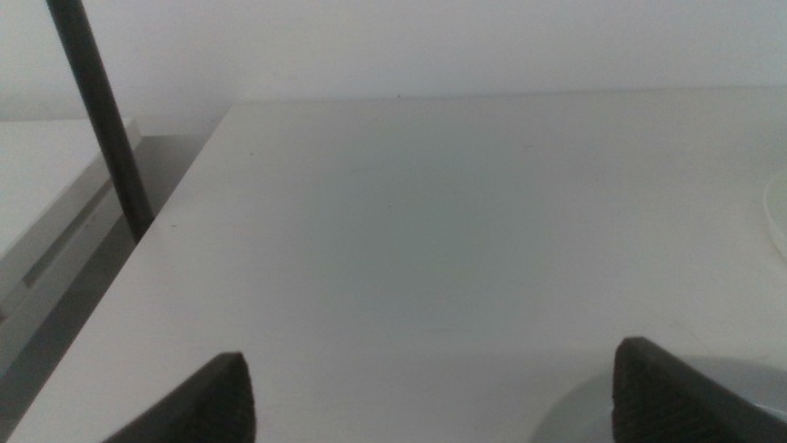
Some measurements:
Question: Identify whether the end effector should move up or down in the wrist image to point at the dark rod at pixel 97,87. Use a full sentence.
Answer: To point straight at the dark rod at pixel 97,87, the robot's hand shifts in its camera picture up.

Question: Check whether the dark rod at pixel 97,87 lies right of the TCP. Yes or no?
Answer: no

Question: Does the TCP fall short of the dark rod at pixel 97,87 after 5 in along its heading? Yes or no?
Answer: yes

